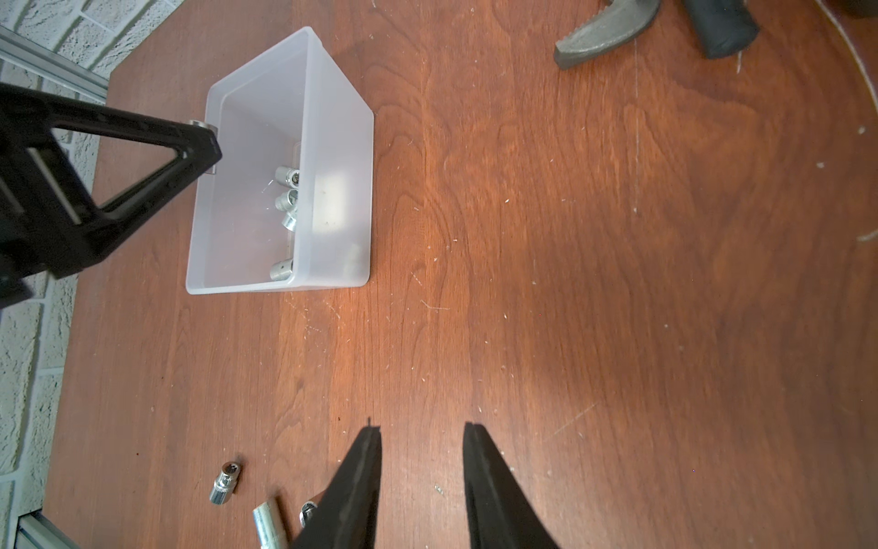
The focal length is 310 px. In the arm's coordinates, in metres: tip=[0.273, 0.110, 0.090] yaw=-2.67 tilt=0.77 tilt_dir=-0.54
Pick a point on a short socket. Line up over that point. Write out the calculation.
Short socket: at (227, 481)
Where the gripper would land: (497, 393)
Offset right in the picture: about -0.226 m
Offset up in the picture: about -0.087 m
Picture right, in the arm's axes = (cos(yaw), sin(yaw)) = (cos(-2.67), sin(-2.67)) = (-0.891, -0.454)
Picture up, in the arm's axes = (-sin(yaw), cos(yaw)) = (0.454, -0.891)
Move = offset right * picture right + offset up * picture up = -0.226 * (-0.891, -0.454) + (-0.087) * (0.454, -0.891) = (0.162, 0.180) m
Target = tip + move = (0.273, 0.110) + (0.162, 0.180) = (0.435, 0.290) m
Length of the move = sqrt(0.162^2 + 0.180^2) = 0.242 m
Lined up before the move (within 0.02 m)? 0.242 >= 0.02, so no
